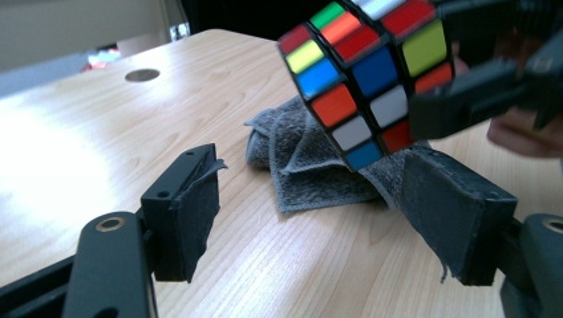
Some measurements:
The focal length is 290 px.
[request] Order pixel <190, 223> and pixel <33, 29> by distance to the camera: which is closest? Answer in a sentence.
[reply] In the depth comparison of pixel <190, 223> and pixel <33, 29>, the closer one is pixel <190, 223>.
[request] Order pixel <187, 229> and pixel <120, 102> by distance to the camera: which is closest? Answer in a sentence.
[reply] In the depth comparison of pixel <187, 229> and pixel <120, 102>, the closer one is pixel <187, 229>.
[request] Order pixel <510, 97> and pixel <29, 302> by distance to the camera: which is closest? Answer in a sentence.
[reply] In the depth comparison of pixel <510, 97> and pixel <29, 302>, the closer one is pixel <29, 302>.
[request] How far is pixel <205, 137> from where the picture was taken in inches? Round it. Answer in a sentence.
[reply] The distance between the lens and pixel <205, 137> is 12 inches.
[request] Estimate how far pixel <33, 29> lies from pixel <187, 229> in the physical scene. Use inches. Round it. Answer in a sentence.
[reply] The 3D distance between pixel <187, 229> and pixel <33, 29> comes to 66 inches.
